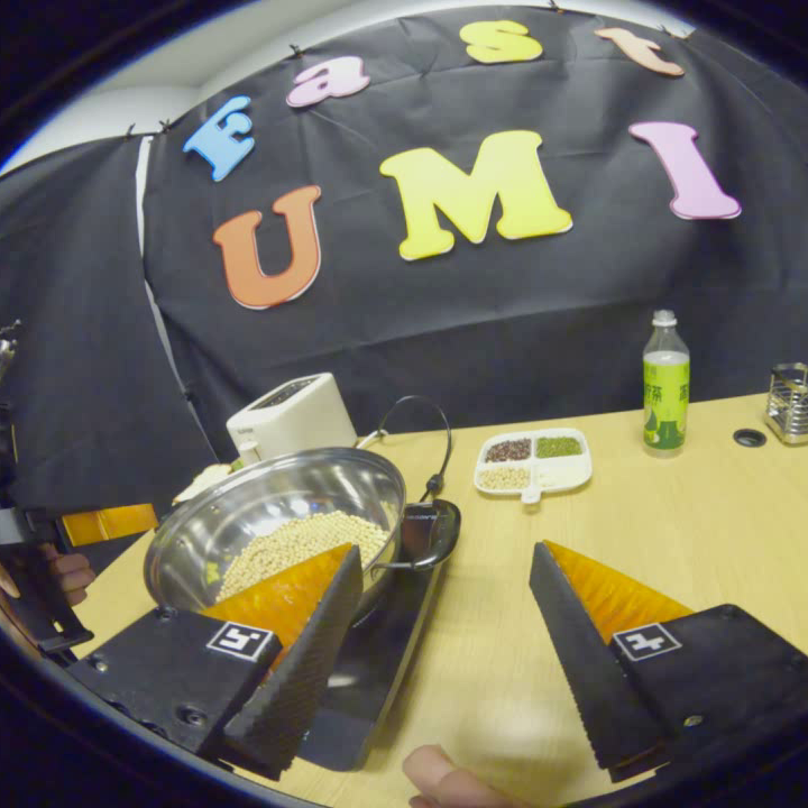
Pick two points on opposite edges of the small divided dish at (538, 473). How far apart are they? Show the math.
Actual size ≈ 16.2 cm
Edges: (474, 472), (591, 460)
Size in pixels = √((591 - 474)² + (472 - 460)²) = 118 px
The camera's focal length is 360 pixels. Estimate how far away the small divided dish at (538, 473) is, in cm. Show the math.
Distance from the camera = focal length · actual size / size in pixels = 360 · 16.2 / 118 = 49.4 cm
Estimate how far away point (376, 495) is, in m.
0.334
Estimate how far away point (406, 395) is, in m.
0.773
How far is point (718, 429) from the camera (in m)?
0.443
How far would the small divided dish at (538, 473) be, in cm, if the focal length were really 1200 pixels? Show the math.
Distance from the camera = focal length · actual size / size in pixels = 1200 · 16.2 / 118 = 164.7 cm
